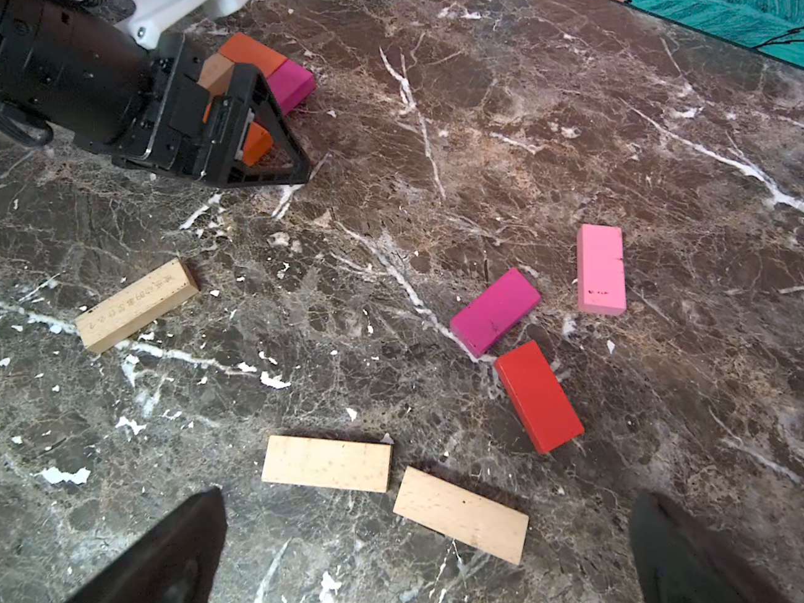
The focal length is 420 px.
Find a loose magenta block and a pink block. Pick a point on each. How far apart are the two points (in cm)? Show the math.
Loose magenta block: at (496, 312), depth ≈ 28.6 cm
Pink block: at (601, 277), depth ≈ 29.4 cm
Difference across the image ≈ 7.9 cm
Depth difference = 29.4 − 28.6 = 0.8 cm
Total distance = √(difference across the image² + depth difference²) = √(7.9² + 0.8²) = 7.9 cm
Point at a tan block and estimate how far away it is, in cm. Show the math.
Pixel: (328, 463)
Edge pixels: (265, 458), (390, 468)
Size in the image = √((390 − 265)² + (468 − 458)²) = 125 px
Physical size ≈ 7.6 cm
Depth = focal length × physical size / size in the image = 420 × 7.6 / 125 = 25.5 cm
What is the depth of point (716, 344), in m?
0.292
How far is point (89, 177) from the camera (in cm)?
34.6
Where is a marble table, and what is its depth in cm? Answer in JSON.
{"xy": [736, 183], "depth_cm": 34.2}
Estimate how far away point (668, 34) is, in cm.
40.6
